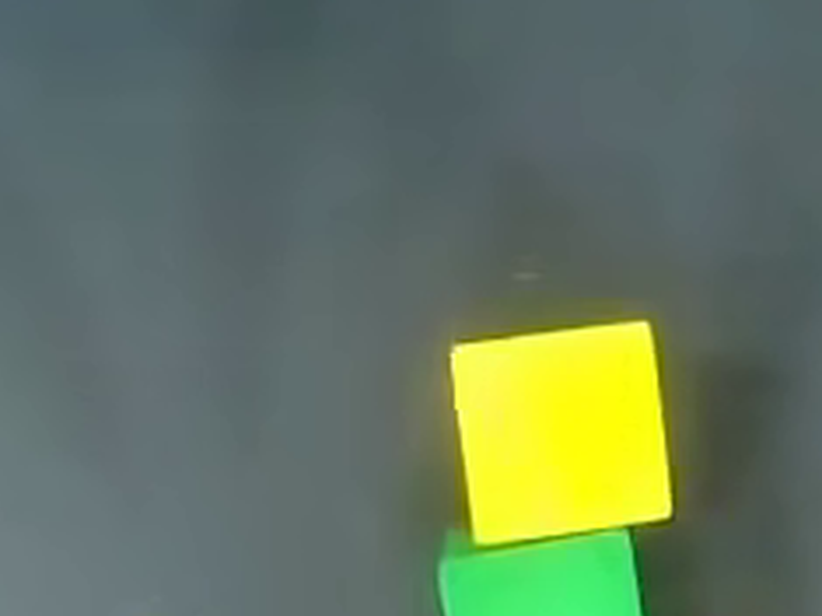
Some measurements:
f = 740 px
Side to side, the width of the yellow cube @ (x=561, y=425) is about 2.8 cm.
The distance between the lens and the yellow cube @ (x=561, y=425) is 10.2 cm.
